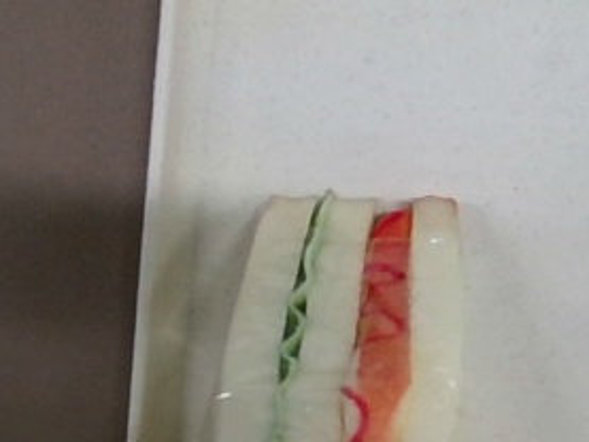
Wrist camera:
Depth reading at point (517, 113)? (in inches) Digits only.
8.3
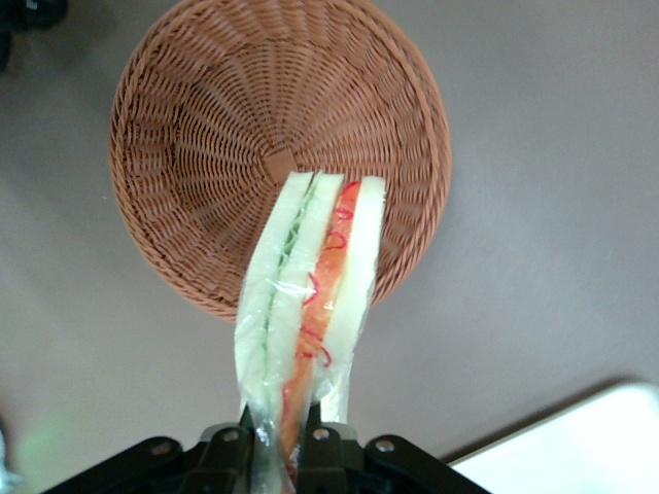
Depth reading at point (215, 446)? (in inches) Digits only.
4.3
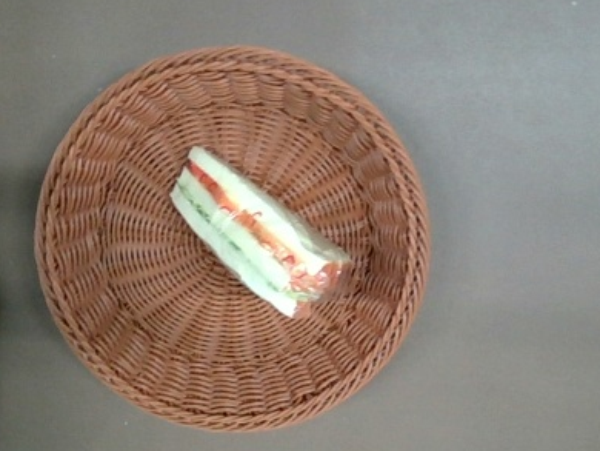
Depth reading at point (30, 213)? (in inches) Digits only.
19.1
